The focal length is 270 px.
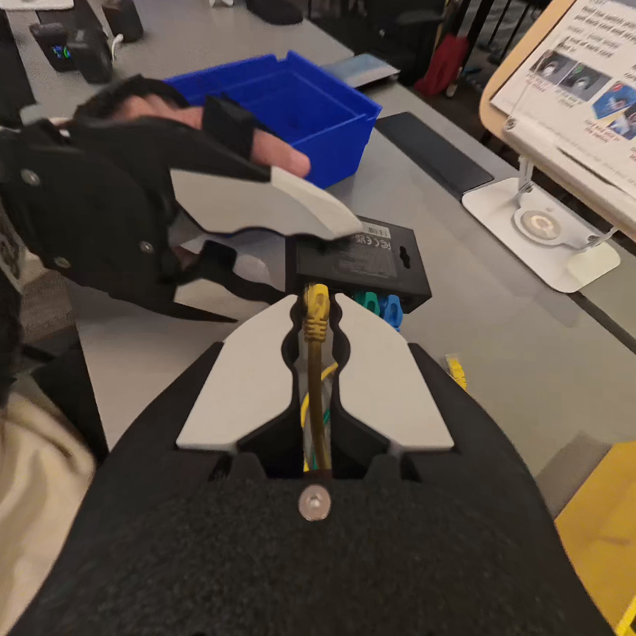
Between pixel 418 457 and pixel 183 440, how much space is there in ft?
0.181

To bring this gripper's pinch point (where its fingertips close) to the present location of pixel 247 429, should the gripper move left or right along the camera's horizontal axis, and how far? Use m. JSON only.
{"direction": "left", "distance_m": 0.016}

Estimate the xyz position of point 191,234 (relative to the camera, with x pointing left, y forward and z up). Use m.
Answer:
(0.073, 0.154, 0.048)

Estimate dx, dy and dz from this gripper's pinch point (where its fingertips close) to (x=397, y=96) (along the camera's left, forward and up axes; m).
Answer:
(-0.186, 0.477, 0.505)

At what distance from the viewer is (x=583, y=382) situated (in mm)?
323

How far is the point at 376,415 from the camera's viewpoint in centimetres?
7.0

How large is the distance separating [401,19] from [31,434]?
1.631 meters

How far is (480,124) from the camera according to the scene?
195.7 centimetres

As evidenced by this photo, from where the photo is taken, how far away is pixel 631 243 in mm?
1435

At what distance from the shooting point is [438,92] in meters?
2.162

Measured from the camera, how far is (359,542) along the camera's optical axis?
0.044 meters

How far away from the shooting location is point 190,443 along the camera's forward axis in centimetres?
6.3

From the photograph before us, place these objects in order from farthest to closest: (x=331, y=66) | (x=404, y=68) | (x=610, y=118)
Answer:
(x=404, y=68) > (x=331, y=66) > (x=610, y=118)

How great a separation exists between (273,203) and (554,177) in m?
0.387

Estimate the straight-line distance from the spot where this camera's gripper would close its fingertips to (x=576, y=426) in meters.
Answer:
0.352

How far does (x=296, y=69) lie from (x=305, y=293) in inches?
20.37

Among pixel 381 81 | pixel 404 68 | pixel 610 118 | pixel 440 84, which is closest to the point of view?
pixel 610 118

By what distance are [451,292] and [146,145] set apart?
36.8 centimetres

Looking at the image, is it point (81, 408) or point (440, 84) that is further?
point (440, 84)

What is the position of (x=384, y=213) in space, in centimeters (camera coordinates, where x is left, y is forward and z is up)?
(-10.8, 43.2, 16.9)

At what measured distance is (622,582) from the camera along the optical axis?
16.3cm

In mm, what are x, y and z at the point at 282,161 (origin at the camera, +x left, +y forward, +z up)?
(17, 126, 74)

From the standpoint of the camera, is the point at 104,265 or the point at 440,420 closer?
the point at 440,420

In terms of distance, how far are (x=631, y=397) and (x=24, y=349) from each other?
3.866 feet

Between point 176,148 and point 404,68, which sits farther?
point 404,68

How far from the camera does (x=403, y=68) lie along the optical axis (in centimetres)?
126.0

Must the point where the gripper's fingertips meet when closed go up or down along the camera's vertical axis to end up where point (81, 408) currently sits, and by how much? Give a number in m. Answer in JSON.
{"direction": "down", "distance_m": 0.117}
